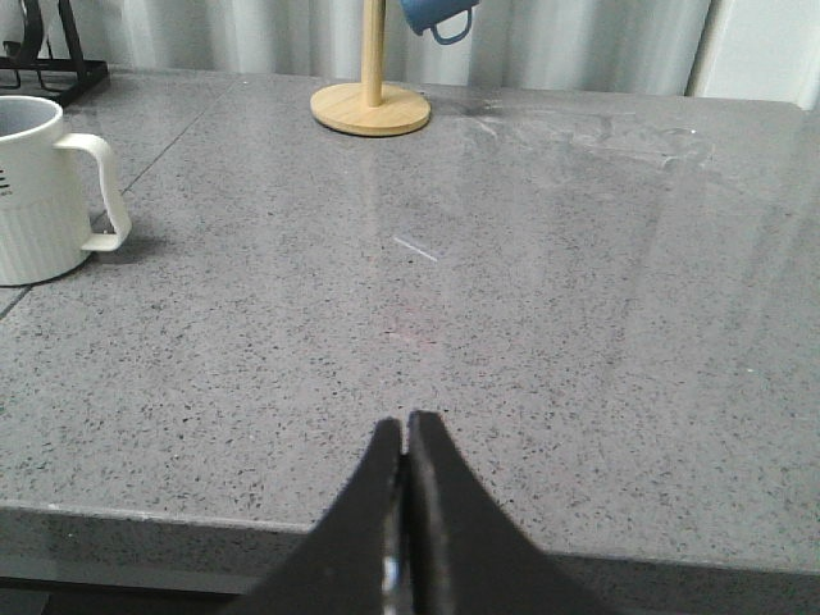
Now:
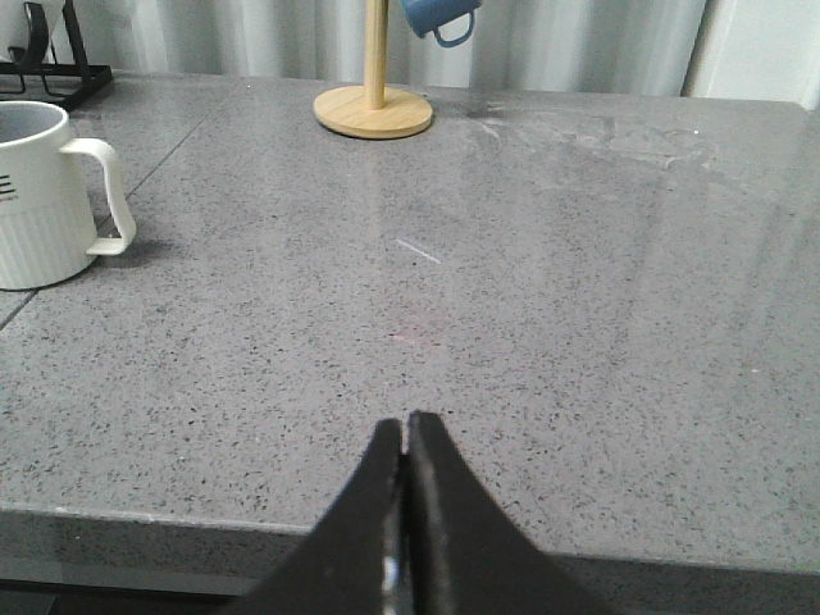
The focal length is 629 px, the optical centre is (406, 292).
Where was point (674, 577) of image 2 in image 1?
[669, 576]
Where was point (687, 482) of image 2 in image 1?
[682, 481]
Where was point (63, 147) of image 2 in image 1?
[58, 143]
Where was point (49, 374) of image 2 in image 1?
[42, 371]
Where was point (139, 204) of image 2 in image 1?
[134, 200]
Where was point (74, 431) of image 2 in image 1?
[68, 427]
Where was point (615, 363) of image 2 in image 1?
[611, 362]
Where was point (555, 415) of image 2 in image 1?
[550, 414]
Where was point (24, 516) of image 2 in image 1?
[17, 513]
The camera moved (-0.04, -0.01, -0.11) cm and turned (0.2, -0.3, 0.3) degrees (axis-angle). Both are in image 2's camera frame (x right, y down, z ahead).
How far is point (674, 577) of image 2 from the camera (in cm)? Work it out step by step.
Same point in image 1: (669, 576)
Lens distortion: small
Corrected for the turn = (669, 576) rotated by (-0.2, 0.3, -0.3) degrees = (675, 578)
Shift in x = 675 - 674 = 1 px, too small to triangulate
Depth ≈ 26.5 cm
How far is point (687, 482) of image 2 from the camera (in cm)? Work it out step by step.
Same point in image 1: (682, 481)
Lens distortion: small
Corrected for the turn = (682, 481) rotated by (-0.2, 0.3, -0.3) degrees = (687, 482)
Shift in x = 687 - 687 = 0 px, too small to triangulate
Depth ≈ 29.4 cm
